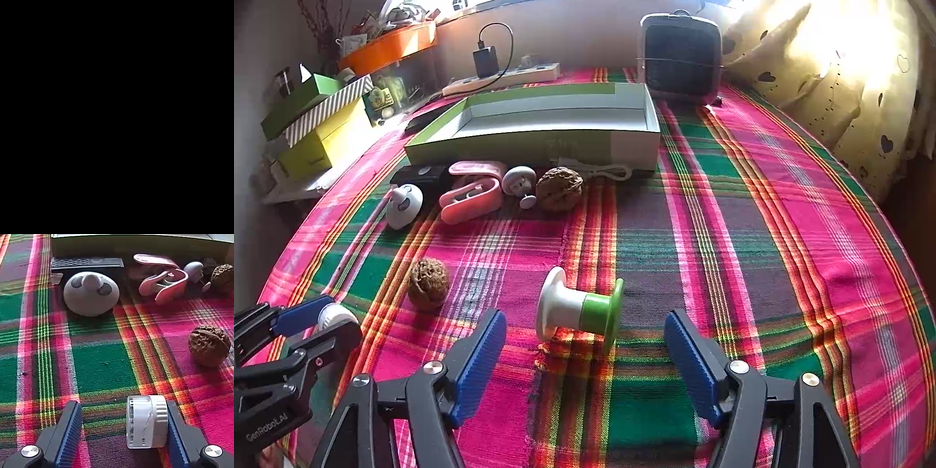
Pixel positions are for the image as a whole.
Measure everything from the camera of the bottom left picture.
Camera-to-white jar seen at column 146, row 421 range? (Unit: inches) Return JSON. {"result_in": 4.0}
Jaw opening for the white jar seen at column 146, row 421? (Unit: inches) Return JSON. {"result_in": 0.8}
